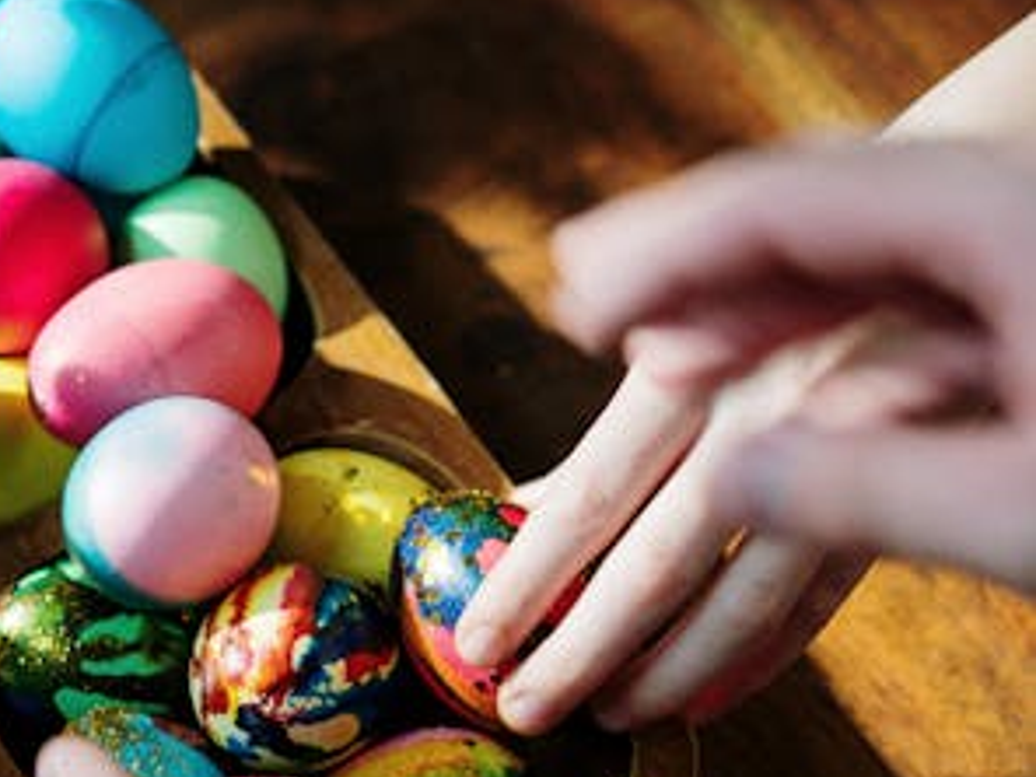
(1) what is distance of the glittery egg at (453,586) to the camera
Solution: It's 77.5cm away.
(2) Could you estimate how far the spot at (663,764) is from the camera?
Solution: That's 77.0cm.
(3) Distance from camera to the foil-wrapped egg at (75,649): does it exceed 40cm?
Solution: Yes.
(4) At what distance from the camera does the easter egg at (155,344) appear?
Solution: 81.1cm, roughly.
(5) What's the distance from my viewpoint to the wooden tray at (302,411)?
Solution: Looks like 84.0cm.
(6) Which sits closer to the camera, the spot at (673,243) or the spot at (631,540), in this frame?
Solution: The spot at (673,243), it seems.
